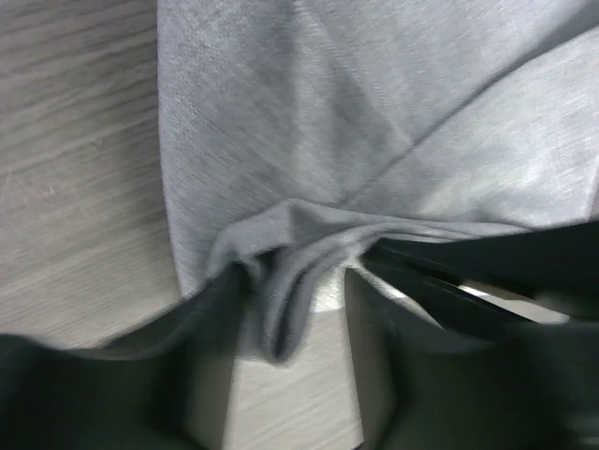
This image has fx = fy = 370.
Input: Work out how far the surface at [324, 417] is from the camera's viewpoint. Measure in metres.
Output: about 0.235 m
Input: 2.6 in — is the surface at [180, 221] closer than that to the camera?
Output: no
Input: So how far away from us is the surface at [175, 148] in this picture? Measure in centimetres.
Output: about 12.2 cm
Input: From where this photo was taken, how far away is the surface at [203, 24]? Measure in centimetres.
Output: about 10.7 cm
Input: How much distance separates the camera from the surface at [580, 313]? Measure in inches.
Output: about 3.2 in
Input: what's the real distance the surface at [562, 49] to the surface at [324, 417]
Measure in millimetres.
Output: about 241 mm
